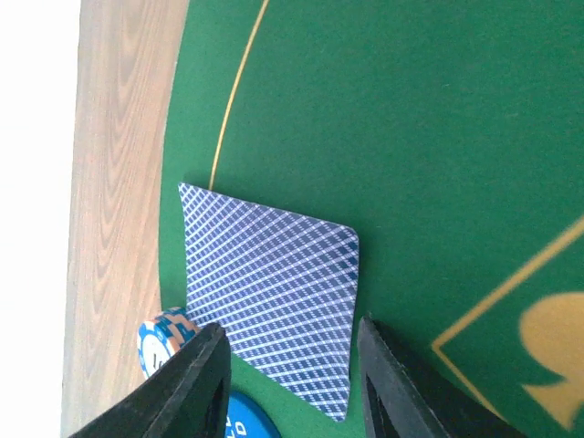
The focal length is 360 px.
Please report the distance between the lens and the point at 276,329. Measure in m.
The point at 276,329 appears at a camera distance of 0.118 m.
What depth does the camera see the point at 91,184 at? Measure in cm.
The estimated depth of the point at 91,184 from the camera is 22.9 cm.
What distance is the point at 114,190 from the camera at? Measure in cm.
Seen from the camera, the point at 114,190 lies at a depth of 20.5 cm.
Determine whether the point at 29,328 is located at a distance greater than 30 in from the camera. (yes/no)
no
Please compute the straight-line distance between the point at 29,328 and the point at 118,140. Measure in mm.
The Euclidean distance from the point at 29,328 to the point at 118,140 measures 262 mm.
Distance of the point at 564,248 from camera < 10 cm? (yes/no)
yes
